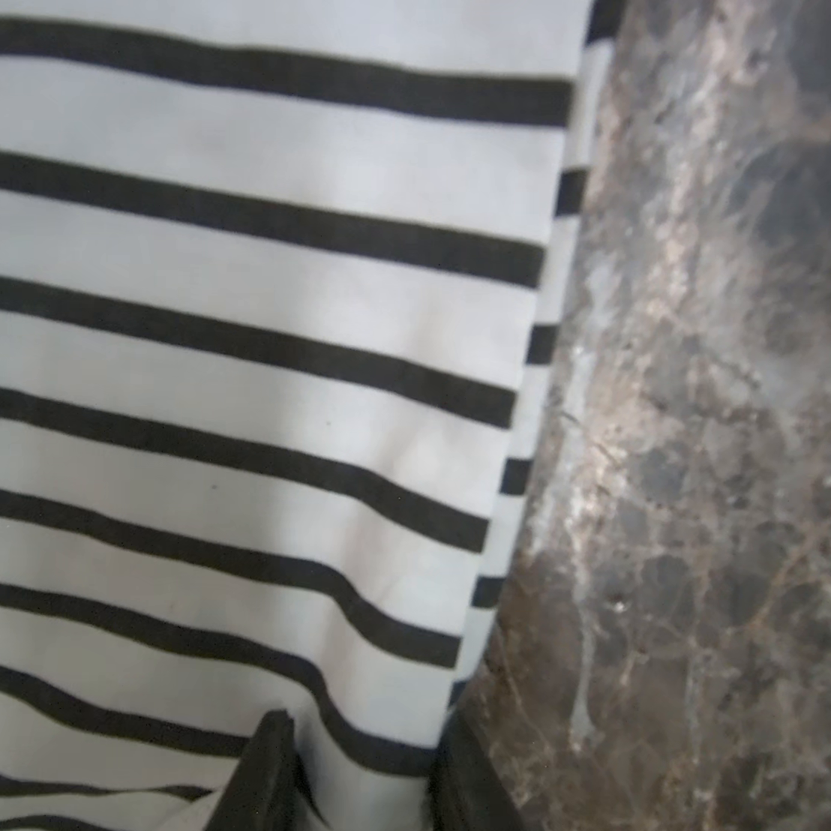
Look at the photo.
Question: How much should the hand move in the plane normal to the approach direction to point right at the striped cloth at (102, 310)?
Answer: left 4.2 centimeters; up 7.0 centimeters

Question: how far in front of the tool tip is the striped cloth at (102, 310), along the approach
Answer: 1.9 centimeters

